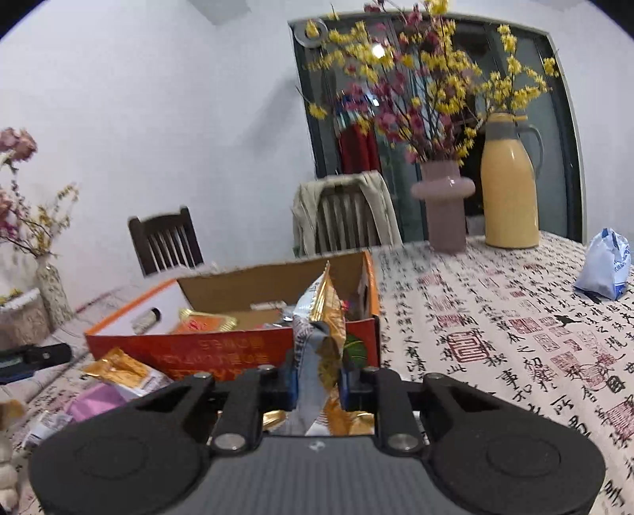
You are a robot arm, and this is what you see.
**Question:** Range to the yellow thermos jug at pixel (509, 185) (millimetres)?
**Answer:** 519mm

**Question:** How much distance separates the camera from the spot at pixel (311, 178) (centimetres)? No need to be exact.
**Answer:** 199cm

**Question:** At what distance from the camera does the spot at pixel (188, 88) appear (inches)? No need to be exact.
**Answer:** 52in

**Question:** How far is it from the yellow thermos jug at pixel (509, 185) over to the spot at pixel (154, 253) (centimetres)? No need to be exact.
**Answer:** 120cm

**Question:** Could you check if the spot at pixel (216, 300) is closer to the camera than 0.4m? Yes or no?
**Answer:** no

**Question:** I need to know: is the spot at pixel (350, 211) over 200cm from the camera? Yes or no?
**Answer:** no

